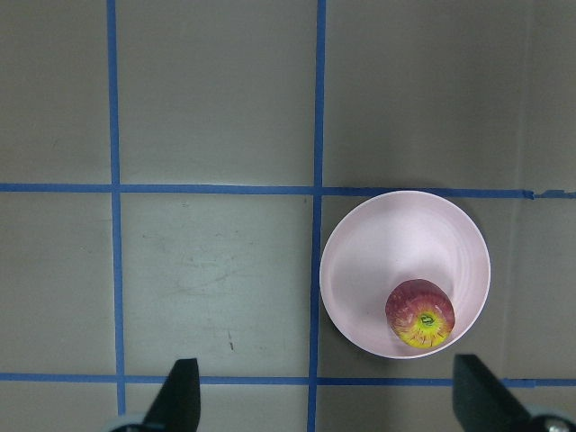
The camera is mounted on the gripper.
### Which half of the frame is the worse place to drop a tool that must not touch the apple, right or left?
Right

### If someone blew on the apple from the side facing the middle of the photo, which way would it drift in the image, left or right?
Right

### To make the centring error on the bowl at (402, 236) worse, should the camera be rotated left or right?
Left

